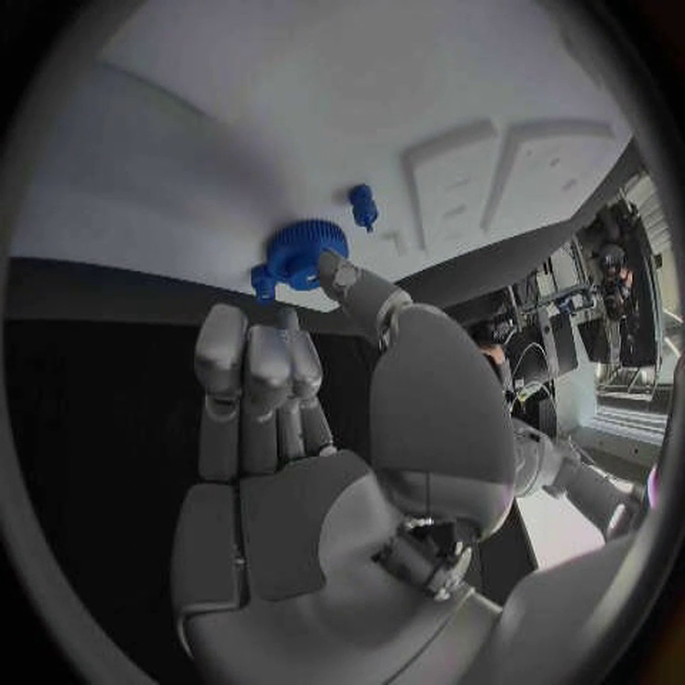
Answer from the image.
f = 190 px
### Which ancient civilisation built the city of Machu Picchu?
Machu Picchu was built by the Inca civilisation.

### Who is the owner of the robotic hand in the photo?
The photo does not show who owns the robotic hand.

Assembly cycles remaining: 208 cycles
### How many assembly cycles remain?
There are 208 assembly cycles remaining.

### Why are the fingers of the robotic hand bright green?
They are grey, not green.

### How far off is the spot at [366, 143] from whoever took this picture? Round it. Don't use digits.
seven centimetres

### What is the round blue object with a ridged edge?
A gear

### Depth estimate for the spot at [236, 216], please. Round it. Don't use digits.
nine centimetres

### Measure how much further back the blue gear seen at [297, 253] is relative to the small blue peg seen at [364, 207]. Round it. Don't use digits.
three centimetres

